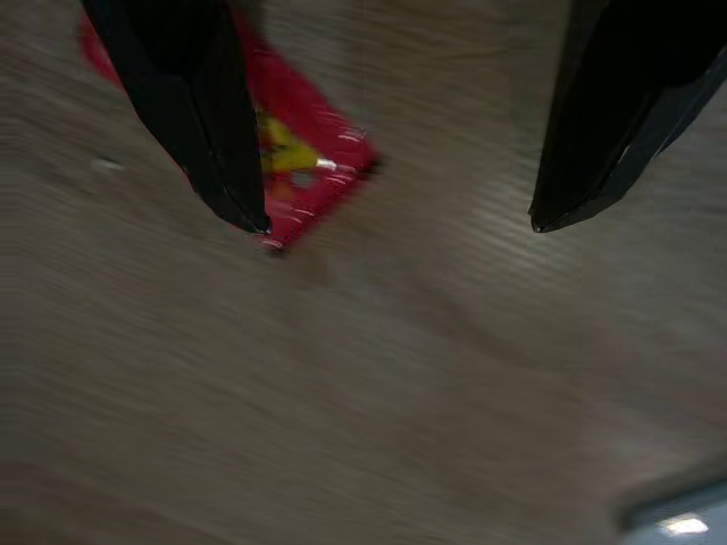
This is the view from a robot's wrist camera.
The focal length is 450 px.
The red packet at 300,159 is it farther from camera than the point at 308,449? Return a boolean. false
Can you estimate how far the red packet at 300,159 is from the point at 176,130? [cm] 4.5
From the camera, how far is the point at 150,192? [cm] 12.7
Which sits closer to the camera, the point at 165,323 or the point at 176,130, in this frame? point at 176,130
